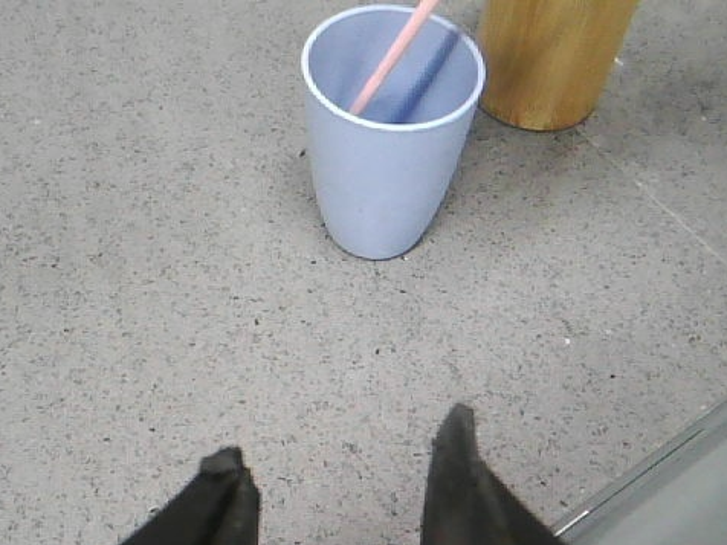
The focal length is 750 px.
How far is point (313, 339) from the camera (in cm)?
36.8
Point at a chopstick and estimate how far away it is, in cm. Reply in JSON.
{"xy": [387, 66], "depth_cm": 33.9}
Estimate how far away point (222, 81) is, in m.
0.463
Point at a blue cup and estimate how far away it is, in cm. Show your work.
Location: (391, 133)
Endpoints: (307, 138), (470, 124)
Apparent size = √((470 − 307)² + (138 − 124)²) = 164 px
Physical size ≈ 7.2 cm
Depth = focal length × physical size ÷ apparent size = 750 × 7.2 ÷ 164 = 32.9 cm
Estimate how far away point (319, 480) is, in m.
0.331
